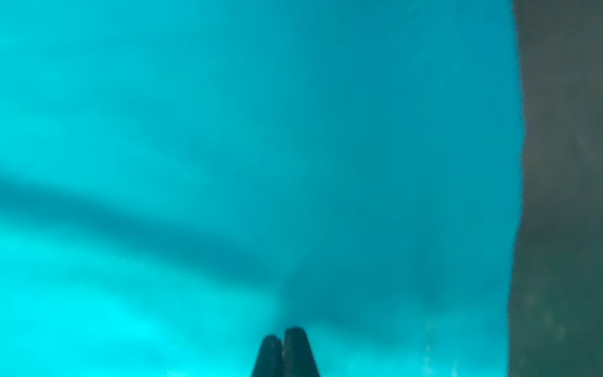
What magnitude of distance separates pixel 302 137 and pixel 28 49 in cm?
5.7

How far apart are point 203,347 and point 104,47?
73 millimetres

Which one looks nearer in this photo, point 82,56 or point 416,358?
point 82,56

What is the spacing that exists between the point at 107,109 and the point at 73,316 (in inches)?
2.05

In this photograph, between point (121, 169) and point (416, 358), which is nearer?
point (121, 169)

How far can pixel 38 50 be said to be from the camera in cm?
7.3

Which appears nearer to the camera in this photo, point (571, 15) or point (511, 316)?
point (571, 15)

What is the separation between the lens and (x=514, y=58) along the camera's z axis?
7.9 centimetres

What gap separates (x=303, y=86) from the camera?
0.261 ft

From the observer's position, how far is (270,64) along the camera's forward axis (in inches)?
3.03

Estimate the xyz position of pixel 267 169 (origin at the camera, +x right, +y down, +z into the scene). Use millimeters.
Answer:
(-8, -4, 87)

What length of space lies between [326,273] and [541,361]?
0.065m

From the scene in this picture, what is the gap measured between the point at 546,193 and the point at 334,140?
0.161ft

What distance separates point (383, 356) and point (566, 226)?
5.2 centimetres

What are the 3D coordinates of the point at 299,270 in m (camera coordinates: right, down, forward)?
(-0.001, 0.017, 0.099)

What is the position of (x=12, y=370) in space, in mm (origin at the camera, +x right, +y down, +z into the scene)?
(-78, 45, 110)

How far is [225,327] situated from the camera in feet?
0.346

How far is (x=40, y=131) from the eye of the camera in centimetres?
8.0

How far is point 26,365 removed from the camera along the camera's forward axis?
10.9cm

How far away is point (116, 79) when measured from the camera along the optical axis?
0.076m

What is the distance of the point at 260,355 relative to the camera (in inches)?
3.49
